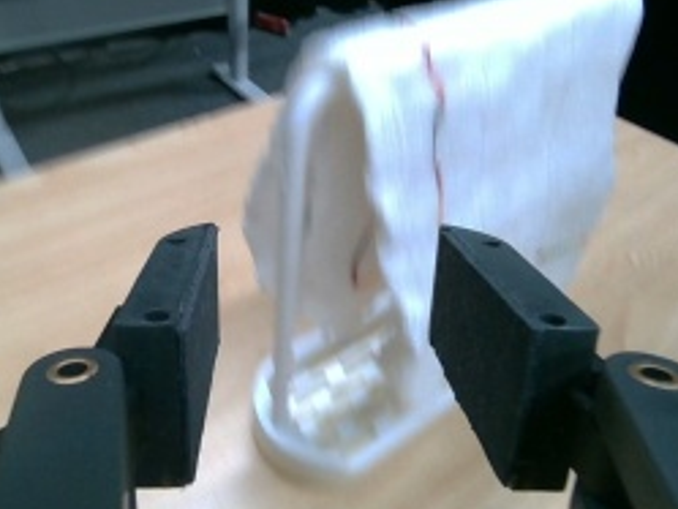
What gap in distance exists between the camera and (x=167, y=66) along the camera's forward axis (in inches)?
76.45

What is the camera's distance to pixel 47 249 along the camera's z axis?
0.361 meters

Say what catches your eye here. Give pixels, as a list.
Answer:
- draped cloth (456, 129)

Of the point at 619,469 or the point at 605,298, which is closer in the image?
the point at 619,469

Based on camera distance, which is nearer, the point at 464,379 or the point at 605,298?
the point at 464,379

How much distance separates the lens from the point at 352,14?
97.94 inches

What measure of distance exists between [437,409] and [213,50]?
2009 millimetres

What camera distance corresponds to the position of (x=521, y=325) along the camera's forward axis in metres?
0.077

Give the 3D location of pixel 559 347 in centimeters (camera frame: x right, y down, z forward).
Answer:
(2.6, 1.1, 7.5)

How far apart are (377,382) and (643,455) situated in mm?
250

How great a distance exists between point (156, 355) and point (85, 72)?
6.782 ft

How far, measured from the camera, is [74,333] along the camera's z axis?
1.037ft

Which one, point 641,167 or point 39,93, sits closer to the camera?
point 641,167

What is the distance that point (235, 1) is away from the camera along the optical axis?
1682 mm

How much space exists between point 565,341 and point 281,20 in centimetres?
238.3

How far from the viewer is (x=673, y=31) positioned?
1112 mm

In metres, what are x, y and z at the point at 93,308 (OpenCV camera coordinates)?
(-0.143, 0.032, 0.331)

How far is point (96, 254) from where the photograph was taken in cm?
36.4
